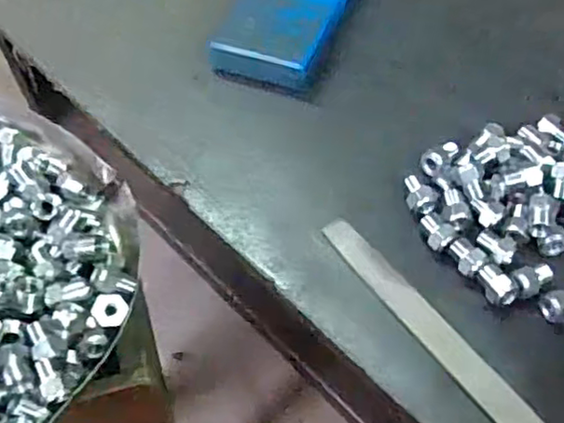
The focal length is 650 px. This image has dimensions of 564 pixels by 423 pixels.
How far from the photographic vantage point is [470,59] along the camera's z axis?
0.618 metres

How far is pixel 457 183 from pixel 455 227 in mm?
39

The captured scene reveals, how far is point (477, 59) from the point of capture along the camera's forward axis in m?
0.617

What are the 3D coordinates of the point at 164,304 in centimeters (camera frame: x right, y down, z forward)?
(-18.3, 15.4, 108.6)

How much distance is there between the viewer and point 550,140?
51.8 cm

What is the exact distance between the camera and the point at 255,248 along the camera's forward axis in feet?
1.637

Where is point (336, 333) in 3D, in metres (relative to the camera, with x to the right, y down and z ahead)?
(0.040, 0.087, 0.453)

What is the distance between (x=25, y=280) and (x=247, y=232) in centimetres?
15.9

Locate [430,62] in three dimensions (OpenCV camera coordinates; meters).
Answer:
(0.144, -0.141, 0.618)

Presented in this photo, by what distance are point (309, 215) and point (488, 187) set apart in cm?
14.0

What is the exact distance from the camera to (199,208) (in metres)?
0.524

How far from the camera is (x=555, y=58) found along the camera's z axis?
2.068 feet

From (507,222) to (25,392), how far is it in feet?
1.183

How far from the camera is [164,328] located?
107.3 centimetres

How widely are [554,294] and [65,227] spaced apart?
0.372m

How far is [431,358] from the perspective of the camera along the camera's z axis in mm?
431

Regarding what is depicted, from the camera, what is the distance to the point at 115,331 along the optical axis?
1.605 ft
